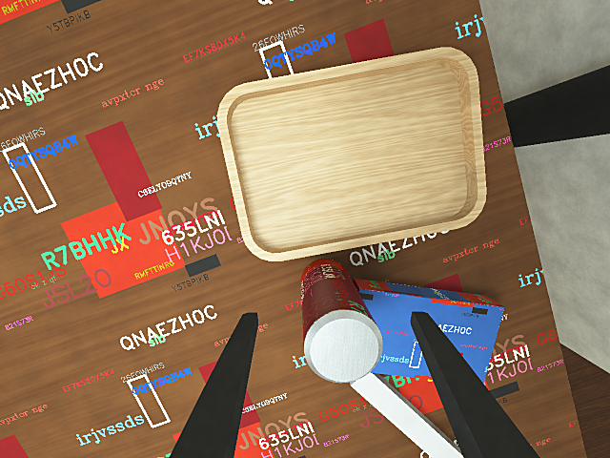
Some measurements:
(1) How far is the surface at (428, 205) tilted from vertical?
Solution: 90°
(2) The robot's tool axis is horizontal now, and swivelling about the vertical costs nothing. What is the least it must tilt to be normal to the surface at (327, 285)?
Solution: 0°
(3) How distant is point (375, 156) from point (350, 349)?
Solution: 18.8 centimetres
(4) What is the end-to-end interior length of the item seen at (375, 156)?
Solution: 22.6 centimetres
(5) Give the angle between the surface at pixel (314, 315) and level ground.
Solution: 90°
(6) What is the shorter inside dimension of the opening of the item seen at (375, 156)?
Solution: 15.1 centimetres
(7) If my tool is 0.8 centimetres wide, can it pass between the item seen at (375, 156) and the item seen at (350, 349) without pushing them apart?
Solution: yes
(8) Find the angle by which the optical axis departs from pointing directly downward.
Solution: 10°
